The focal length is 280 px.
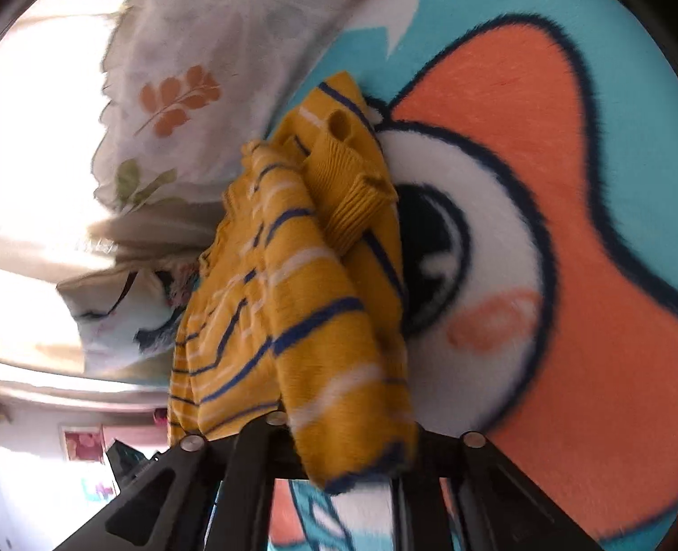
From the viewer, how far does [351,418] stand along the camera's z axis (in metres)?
0.059

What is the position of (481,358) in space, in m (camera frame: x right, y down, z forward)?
(0.056, 0.031, 0.094)

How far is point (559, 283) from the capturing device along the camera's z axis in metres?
0.074

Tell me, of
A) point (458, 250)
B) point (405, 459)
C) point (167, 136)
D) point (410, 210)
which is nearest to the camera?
point (405, 459)

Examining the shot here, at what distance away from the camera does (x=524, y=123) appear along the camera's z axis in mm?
81

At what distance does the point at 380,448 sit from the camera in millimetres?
56

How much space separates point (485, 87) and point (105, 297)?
18.84 inches

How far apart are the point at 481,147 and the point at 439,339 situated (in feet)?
0.278

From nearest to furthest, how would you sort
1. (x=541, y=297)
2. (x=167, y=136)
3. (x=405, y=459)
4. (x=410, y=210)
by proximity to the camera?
(x=405, y=459)
(x=541, y=297)
(x=410, y=210)
(x=167, y=136)

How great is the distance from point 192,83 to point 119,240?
1.006 feet

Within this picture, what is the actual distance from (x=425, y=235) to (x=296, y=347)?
0.079m

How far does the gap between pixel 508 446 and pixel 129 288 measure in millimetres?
468

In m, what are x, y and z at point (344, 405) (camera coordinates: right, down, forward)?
(0.001, 0.031, 0.061)

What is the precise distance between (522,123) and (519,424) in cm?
11.8

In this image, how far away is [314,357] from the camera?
0.069 meters

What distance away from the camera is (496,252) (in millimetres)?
94

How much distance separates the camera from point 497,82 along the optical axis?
87 mm

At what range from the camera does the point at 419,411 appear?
0.363 ft

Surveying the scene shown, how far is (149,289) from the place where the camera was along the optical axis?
0.371m

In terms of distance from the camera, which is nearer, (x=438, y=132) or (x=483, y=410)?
(x=483, y=410)

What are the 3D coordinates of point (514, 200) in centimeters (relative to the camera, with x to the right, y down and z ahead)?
(6.8, -3.0, 8.8)

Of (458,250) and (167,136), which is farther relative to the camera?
(167,136)

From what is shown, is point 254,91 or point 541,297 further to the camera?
point 254,91
